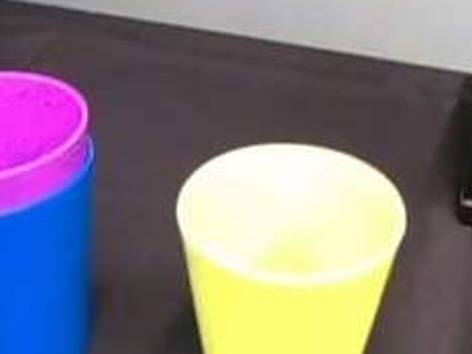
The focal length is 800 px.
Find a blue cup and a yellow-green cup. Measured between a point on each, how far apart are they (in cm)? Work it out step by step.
Blue cup: pixel (7, 275), depth ≈ 23.8 cm
Yellow-green cup: pixel (291, 228), depth ≈ 26.0 cm
Offset in the image plane ≈ 8.7 cm
Depth offset = 26.0 - 23.8 = 2.2 cm
Distance = √(offset in the image plane² + depth offset²) = √(8.7² + 2.2²) = 9.0 cm
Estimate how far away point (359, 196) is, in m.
0.241
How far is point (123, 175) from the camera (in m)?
0.382
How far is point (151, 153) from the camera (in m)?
0.399
